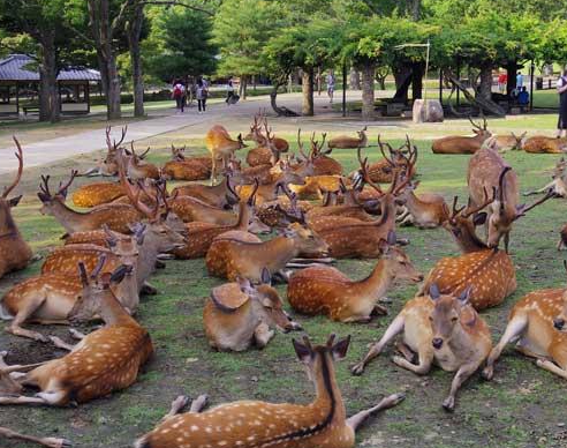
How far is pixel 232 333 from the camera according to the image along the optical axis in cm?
456

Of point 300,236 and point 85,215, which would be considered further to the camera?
point 85,215

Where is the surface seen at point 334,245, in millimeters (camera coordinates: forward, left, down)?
(6632, -400, 166)

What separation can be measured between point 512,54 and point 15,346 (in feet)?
69.9

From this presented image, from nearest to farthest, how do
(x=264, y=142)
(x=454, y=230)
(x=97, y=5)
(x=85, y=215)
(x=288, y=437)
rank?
(x=288, y=437) < (x=454, y=230) < (x=85, y=215) < (x=264, y=142) < (x=97, y=5)

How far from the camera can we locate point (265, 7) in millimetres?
44867

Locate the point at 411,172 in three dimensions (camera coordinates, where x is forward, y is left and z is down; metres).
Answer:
(8.98, -1.36, -0.54)

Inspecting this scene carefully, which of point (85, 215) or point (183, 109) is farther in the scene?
point (183, 109)

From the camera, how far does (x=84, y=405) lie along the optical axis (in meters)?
3.82

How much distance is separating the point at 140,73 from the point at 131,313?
23.8 metres

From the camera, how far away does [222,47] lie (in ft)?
150

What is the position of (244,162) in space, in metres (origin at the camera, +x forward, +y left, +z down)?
(13.60, 0.62, -0.99)

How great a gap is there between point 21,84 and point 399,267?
1484 inches

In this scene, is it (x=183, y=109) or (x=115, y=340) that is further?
(x=183, y=109)

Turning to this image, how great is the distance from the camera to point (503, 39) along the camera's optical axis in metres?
23.6

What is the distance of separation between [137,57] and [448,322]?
24637 millimetres

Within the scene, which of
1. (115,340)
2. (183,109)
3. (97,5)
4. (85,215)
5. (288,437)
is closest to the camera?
(288,437)

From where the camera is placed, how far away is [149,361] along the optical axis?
438 cm

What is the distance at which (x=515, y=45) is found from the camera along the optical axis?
23555 mm

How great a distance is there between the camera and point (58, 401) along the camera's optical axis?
377cm

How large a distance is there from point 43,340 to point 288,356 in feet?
4.53

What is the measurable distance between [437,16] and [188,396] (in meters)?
28.0

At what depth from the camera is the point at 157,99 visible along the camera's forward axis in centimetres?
4753
